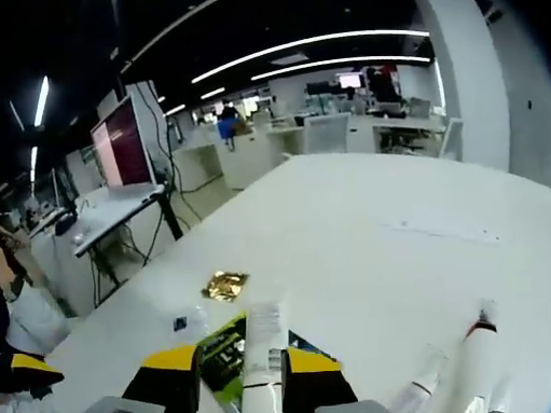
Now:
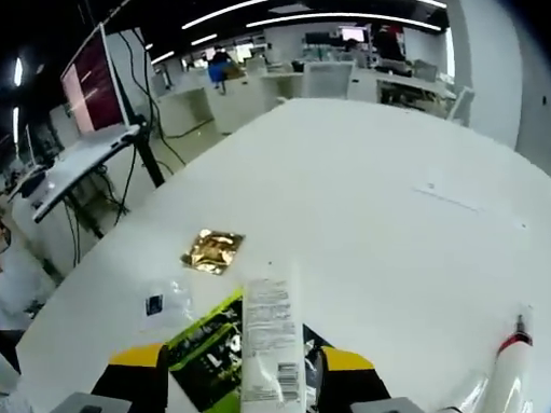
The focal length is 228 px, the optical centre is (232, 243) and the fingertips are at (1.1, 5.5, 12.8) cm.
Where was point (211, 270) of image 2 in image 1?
[224, 299]
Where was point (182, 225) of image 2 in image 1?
[200, 268]
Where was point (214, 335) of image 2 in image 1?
[225, 341]
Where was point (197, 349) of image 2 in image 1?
[213, 351]
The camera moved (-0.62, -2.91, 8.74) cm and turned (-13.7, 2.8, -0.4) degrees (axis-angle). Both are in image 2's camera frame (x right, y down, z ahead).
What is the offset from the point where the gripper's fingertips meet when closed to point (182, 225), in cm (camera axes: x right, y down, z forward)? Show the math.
In image 1: (200, 268)
Lens distortion: small
With the camera's turn undone = (200, 268) rotated by (13.7, -2.8, 0.4) degrees = (188, 213)
Disparity in y = 213 - 225 = -12 px
Pixels from centre = 213 - 243 = -30 px
Depth = (focal length * move down - pixels from centre * move ahead) / disparity = (228 * (-2.91) - (-30) * 8.74) / (-12) = (-663.48 - (-262.2)) / (-12) = -401.28 / (-12) = 33.4 cm
Right of the camera ~ -7.5 cm
Down from the camera ~ -2.6 cm
Offset = (right, down, depth) - fingertips = (-7.5, -2.6, 33.4) - (1.1, 5.5, 12.8) = (-8.6, -8.1, 20.6) cm
Between the fingers? no
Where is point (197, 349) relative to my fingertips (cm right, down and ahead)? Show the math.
In image 1: (213, 351)
Lens distortion: small
With the camera's turn undone = (213, 351) rotated by (13.7, -2.8, 0.4) degrees = (203, 290)
Disparity in y = 290 - 349 = -59 px
Pixels from centre = 290 - 243 = 47 px
Depth = (focal length * move down - pixels from centre * move ahead) / disparity = (228 * (-2.91) - 47 * 8.74) / (-59) = (-663.48 - 410.78) / (-59) = -1074.26 / (-59) = 18.2 cm
Right of the camera ~ -3.0 cm
Down from the camera ~ 9.3 cm
Offset = (right, down, depth) - fingertips = (-3.0, 9.3, 18.2) - (1.1, 5.5, 12.8) = (-4.1, 3.8, 5.4) cm
Between the fingers? no
